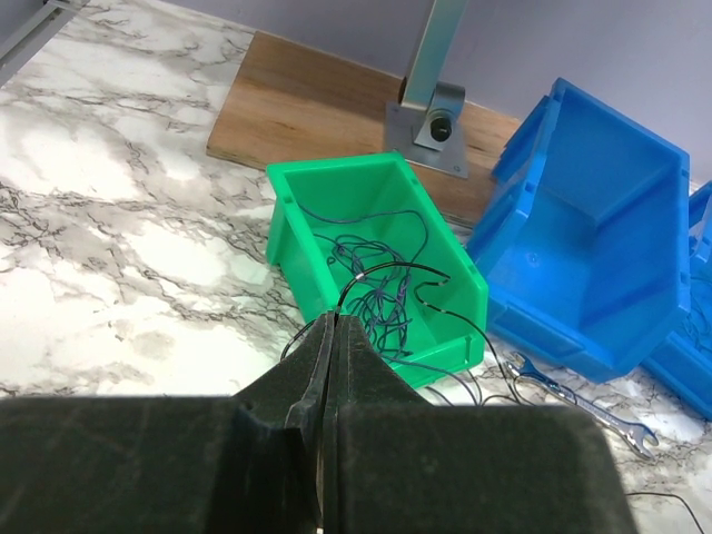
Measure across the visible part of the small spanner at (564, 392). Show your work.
Real size: about 12.7 cm
Edges: (521, 366), (645, 442)
Apparent size = sqrt((645 - 521)^2 + (442 - 366)^2) = 145 px
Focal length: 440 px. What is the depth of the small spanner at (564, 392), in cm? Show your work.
Depth = focal length * real size / apparent size = 440 * 12.7 / 145 = 38.5 cm
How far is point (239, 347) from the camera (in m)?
0.315
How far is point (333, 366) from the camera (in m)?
0.097
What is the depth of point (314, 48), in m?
0.547
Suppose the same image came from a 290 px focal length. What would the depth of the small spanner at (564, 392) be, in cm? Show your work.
Depth = focal length * real size / apparent size = 290 * 12.7 / 145 = 25.4 cm
